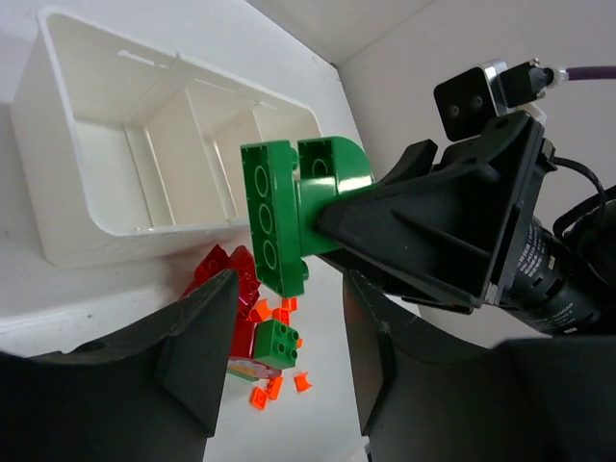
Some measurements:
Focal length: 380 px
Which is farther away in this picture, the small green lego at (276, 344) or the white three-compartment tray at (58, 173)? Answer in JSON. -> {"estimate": "small green lego"}
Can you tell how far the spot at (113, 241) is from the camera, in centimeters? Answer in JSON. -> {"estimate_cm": 20.8}
